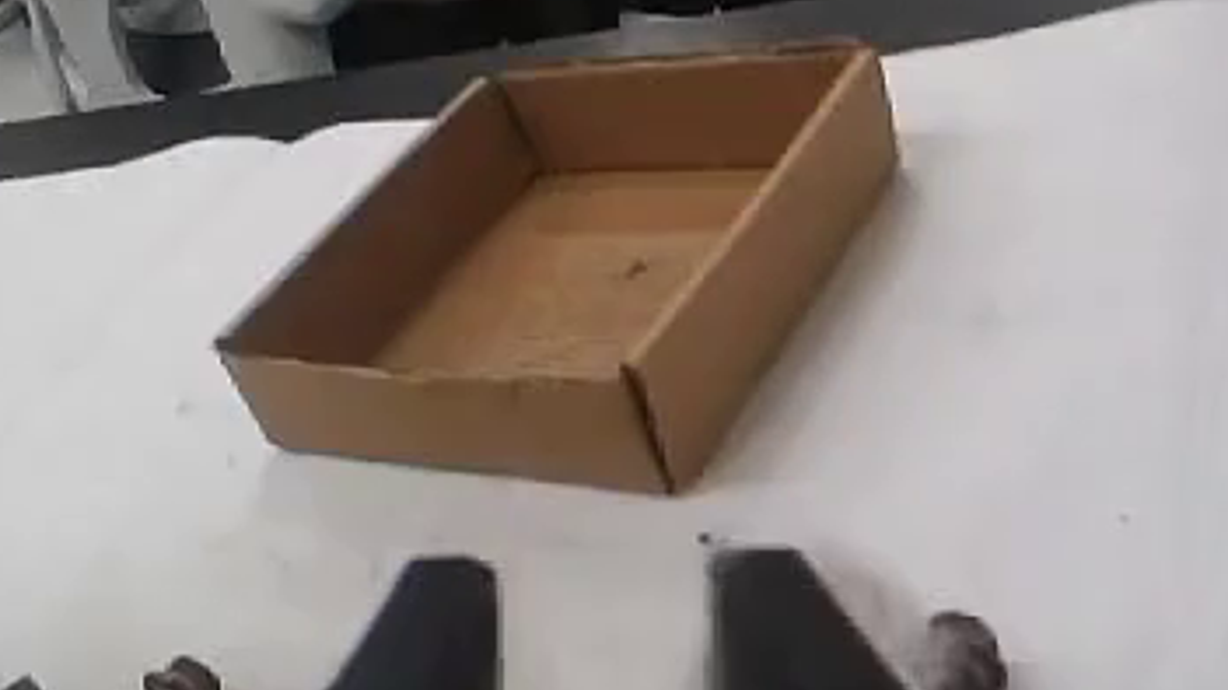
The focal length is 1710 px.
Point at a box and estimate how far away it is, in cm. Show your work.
Position in the image: (579, 271)
Opposite edges: (257, 302), (833, 261)
Apparent span = √((833 - 257)² + (302 - 261)²) = 577 px
Physical span ≈ 17.2 cm
Depth = focal length · physical span / apparent span = 1710 · 17.2 / 577 = 51.0 cm
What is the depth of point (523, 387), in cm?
41.8
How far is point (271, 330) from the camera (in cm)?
50.6
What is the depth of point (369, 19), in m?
1.717
